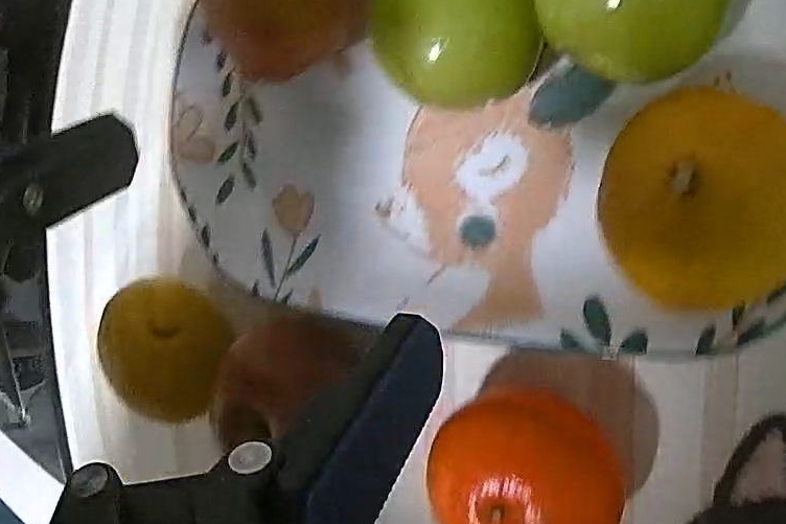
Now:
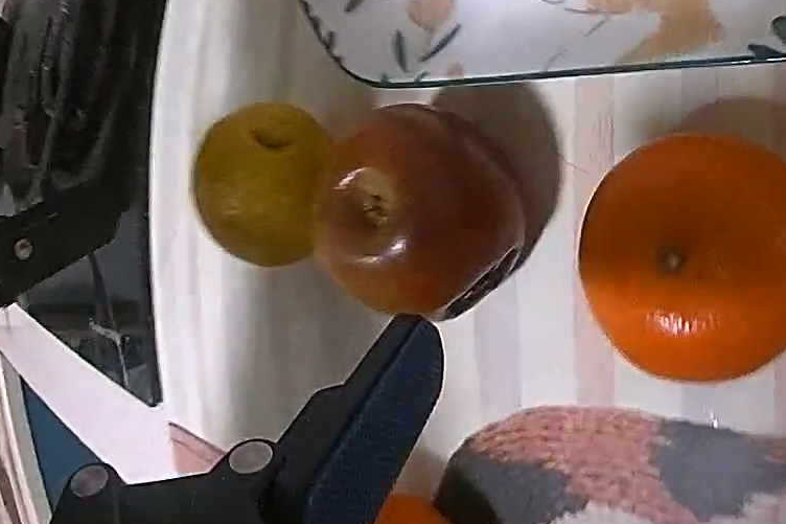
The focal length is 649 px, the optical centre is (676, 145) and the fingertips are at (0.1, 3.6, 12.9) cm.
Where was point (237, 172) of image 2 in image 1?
[135, 352]
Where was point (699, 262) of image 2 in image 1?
[517, 513]
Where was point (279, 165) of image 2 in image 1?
[171, 353]
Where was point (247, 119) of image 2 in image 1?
[140, 303]
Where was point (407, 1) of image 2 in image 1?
[271, 198]
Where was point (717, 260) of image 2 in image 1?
[530, 516]
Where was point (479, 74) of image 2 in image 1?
[335, 309]
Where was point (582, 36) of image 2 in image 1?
[423, 283]
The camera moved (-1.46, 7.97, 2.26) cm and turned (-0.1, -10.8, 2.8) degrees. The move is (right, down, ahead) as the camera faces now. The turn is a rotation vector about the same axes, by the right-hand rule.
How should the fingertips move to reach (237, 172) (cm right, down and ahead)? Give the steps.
Same point in image 1: (135, 352)
Lens distortion: too large to triangulate
Depth by eye ≈ 18.3 cm
Right of the camera ≈ -14.9 cm
Down from the camera ≈ 0.9 cm
From the fingertips = (right, down, depth) - fingertips = (-14.9, 0.9, 18.3) - (0.1, 3.6, 12.9) = (-15.0, -2.7, 5.4) cm
Is that point where the fingertips would close? no
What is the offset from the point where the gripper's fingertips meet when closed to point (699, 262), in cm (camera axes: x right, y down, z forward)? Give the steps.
Same point in image 1: (517, 513)
Lens distortion: too large to triangulate
Depth by eye ≈ 13.9 cm
Right of the camera = (x - centre x) × depth / focal length = (699 - 676) × 13.9 / 649 = 0.5 cm
Down from the camera = (y - centre y) × depth / focal length = (262 - 145) × 13.9 / 649 = 2.5 cm
From the fingertips = (right, down, depth) - fingertips = (0.5, 2.5, 13.9) - (0.1, 3.6, 12.9) = (0.4, -1.1, 1.0) cm
Is that point where the fingertips would close? maybe
